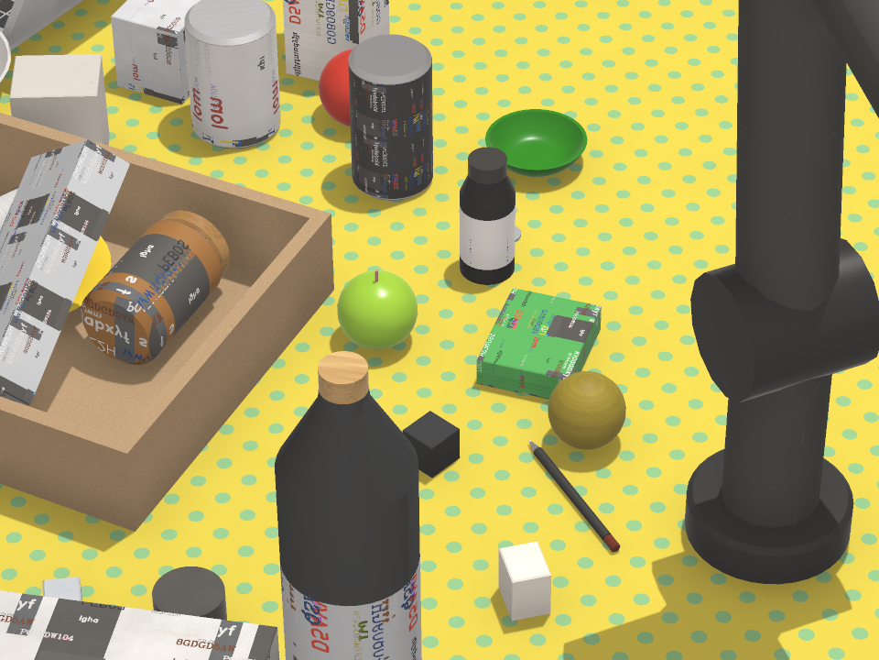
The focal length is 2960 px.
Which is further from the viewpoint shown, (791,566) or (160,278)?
(160,278)

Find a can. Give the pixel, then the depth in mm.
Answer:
(233, 71), 2390 mm

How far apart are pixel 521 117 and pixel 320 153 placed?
6.64 inches

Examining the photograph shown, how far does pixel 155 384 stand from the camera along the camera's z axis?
221.6 centimetres

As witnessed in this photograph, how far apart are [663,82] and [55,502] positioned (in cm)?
69.2

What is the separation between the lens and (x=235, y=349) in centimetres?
216.7

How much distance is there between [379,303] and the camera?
2212 millimetres

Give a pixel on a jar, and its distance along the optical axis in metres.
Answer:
(155, 287), 2.204 metres

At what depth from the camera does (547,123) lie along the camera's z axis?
8.020 ft

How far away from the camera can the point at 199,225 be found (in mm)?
2260

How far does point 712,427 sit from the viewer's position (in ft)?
7.15

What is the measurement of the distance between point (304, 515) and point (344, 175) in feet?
2.21

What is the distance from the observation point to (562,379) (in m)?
2.15

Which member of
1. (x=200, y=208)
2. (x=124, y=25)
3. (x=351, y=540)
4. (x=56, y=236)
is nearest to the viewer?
(x=351, y=540)

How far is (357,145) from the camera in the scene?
7.765ft

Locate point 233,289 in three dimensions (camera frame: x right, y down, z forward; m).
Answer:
(-0.160, -0.032, 2.301)

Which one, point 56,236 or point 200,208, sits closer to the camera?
point 56,236

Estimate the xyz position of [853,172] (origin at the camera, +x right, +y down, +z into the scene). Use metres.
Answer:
(0.337, -0.128, 2.414)

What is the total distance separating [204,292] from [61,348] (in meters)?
0.12
